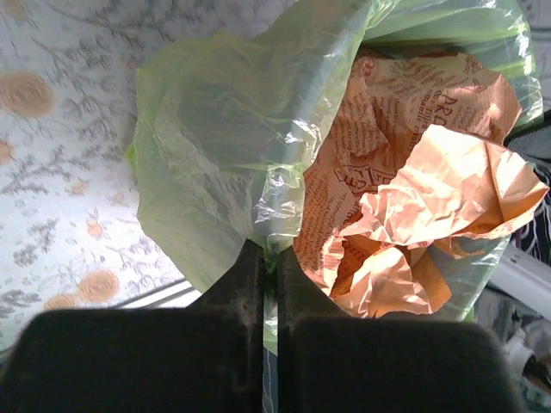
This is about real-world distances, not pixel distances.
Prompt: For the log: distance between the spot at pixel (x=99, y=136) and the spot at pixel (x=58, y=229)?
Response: 10.5 centimetres

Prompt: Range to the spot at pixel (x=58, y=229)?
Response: 34.0 centimetres

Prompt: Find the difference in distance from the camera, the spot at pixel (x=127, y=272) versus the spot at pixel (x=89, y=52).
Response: 8.5 centimetres

